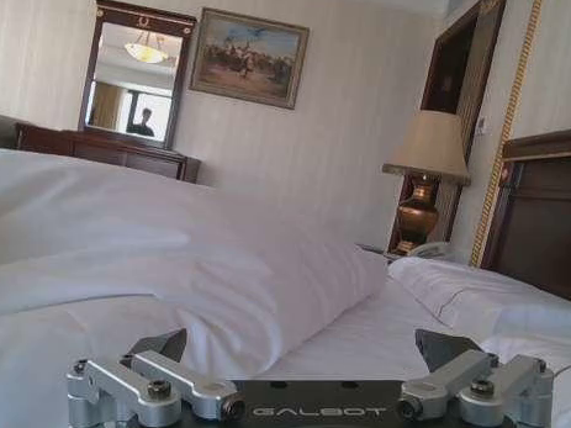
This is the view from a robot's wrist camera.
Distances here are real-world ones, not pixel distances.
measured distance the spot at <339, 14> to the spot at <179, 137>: 59.8 in
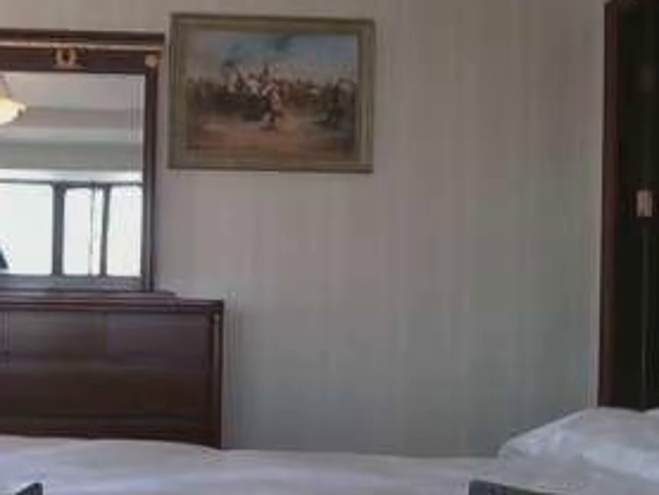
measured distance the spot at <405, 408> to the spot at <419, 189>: 34.5 in
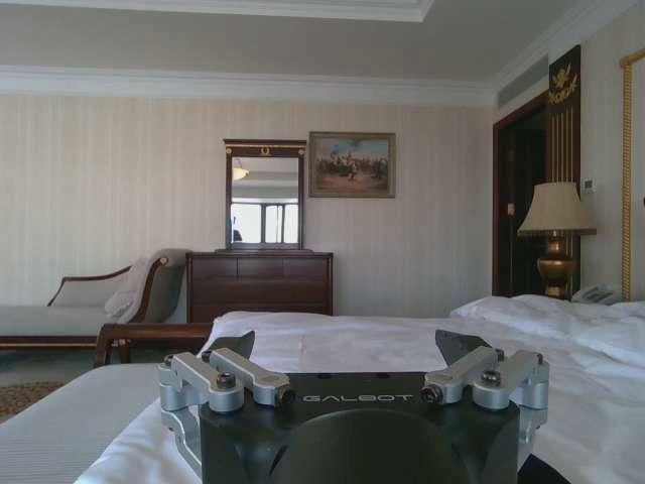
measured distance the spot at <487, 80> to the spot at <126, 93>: 131.0 in
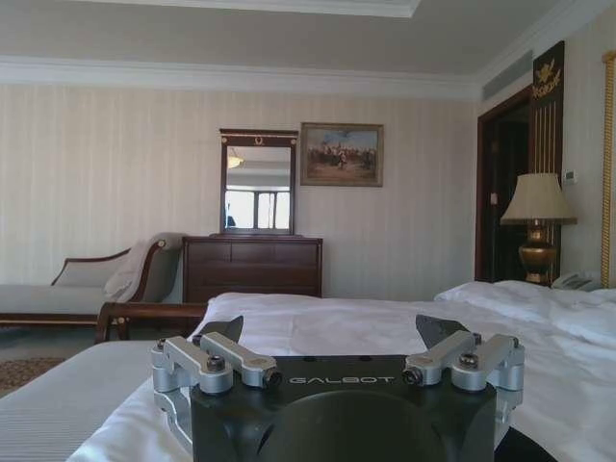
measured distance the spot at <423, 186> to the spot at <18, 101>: 154.6 in
